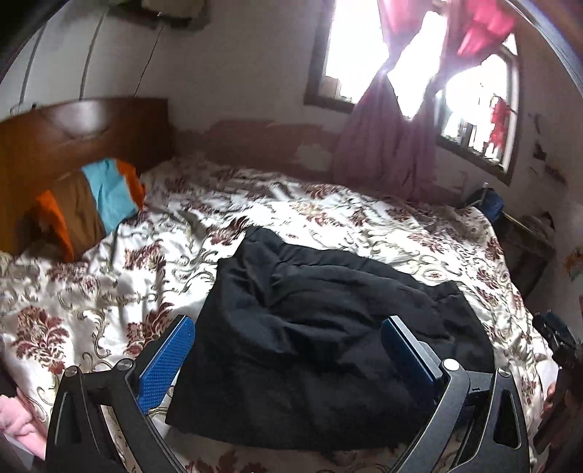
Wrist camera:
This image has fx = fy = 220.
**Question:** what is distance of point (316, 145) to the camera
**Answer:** 118.7 centimeters

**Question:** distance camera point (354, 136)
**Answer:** 110.9 centimeters

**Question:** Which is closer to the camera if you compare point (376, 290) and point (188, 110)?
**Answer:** point (376, 290)

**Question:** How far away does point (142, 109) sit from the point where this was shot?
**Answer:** 81.1 centimeters

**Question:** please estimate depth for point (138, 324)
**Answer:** 34.4 centimeters

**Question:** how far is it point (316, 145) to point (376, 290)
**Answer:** 112.5 centimeters

